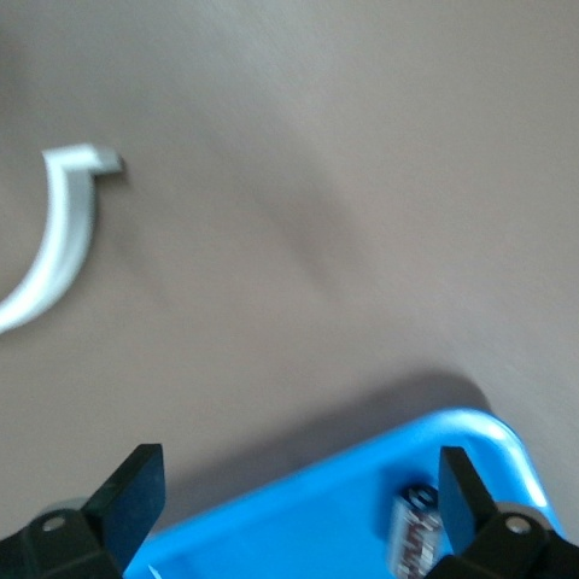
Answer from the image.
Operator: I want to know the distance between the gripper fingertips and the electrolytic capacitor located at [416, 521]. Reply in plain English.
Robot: My estimate: 5 inches.
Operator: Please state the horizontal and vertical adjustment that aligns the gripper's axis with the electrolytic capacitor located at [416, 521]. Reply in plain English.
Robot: Shift 2 inches to the right and 3 inches down.
